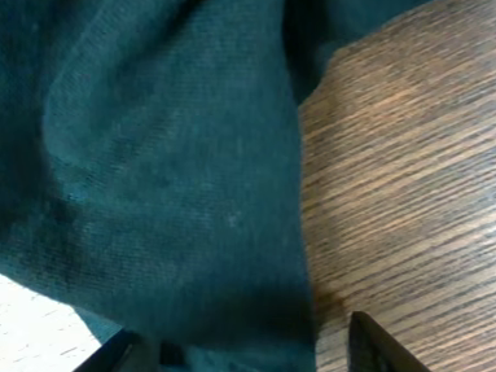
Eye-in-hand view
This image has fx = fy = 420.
Q: Alignment to the cloth at (79, 83), two components please: lateral and vertical.
A: left: 3.0 cm / up: 5.5 cm
